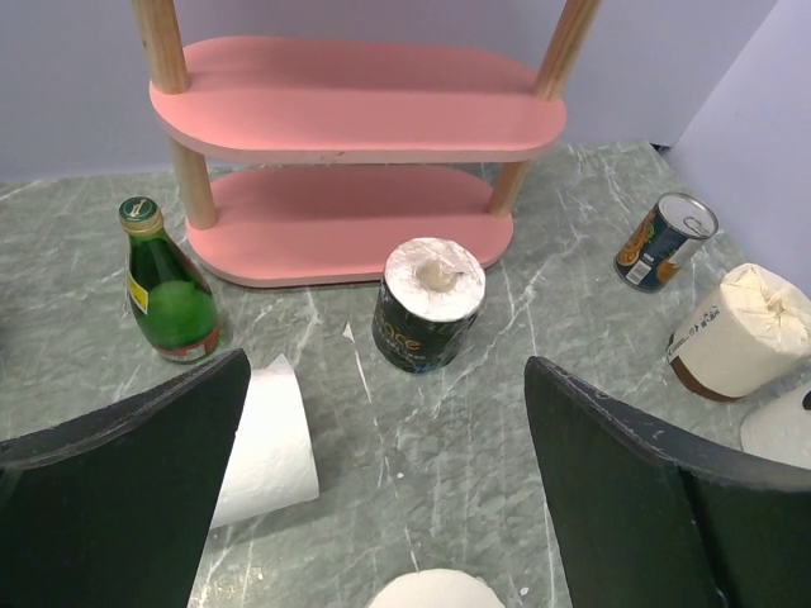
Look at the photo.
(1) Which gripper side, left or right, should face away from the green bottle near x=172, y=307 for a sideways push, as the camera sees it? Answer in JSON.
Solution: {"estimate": "right"}
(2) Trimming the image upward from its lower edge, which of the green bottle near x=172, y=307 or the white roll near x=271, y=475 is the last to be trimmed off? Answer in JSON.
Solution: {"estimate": "the green bottle"}
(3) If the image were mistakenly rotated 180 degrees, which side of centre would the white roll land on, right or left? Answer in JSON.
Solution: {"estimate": "right"}
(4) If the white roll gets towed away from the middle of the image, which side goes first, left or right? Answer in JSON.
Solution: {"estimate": "left"}
